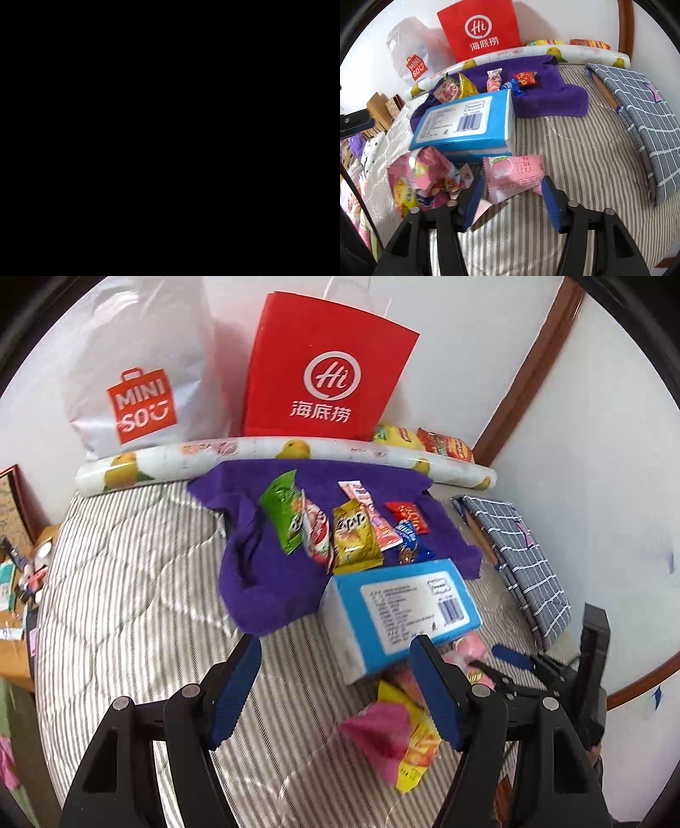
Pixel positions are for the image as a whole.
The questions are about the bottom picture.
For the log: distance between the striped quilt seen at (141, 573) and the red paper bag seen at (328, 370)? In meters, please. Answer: Estimated: 0.356 m.
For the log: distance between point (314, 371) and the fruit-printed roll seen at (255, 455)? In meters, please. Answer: Estimated: 0.149 m.
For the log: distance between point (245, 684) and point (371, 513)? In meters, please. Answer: Estimated: 0.285 m.
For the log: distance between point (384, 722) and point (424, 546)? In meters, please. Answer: Estimated: 0.241 m.
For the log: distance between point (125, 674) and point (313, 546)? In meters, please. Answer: Estimated: 0.234 m.
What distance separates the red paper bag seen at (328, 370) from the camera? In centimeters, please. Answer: About 29.0 cm from the camera.
